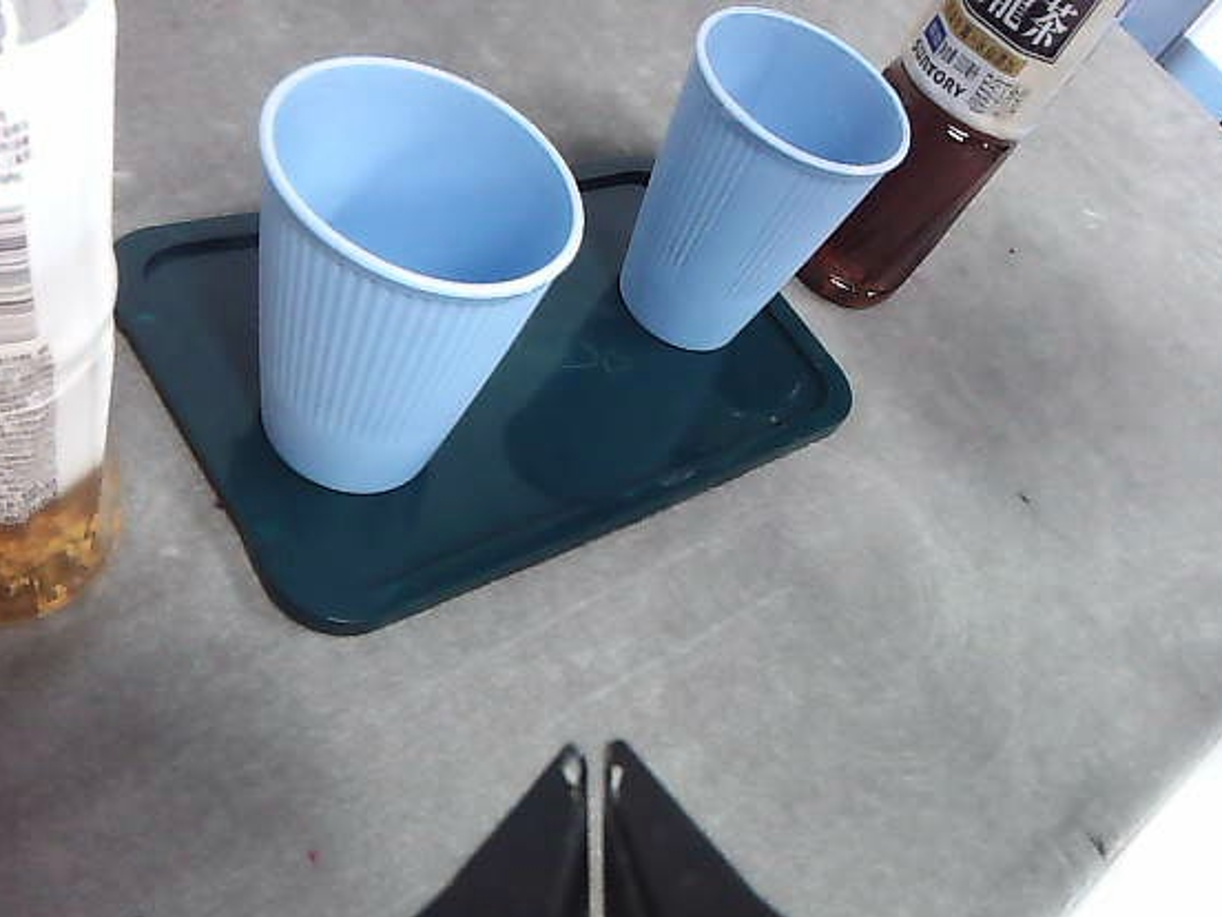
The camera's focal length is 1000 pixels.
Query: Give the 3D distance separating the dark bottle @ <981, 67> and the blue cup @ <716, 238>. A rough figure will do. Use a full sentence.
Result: distance from the dark bottle @ <981, 67> to the blue cup @ <716, 238> is roughly 0.13 m
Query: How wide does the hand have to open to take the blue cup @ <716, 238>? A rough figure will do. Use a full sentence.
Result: To grasp the blue cup @ <716, 238>, the gripper must open about 0.07 m.
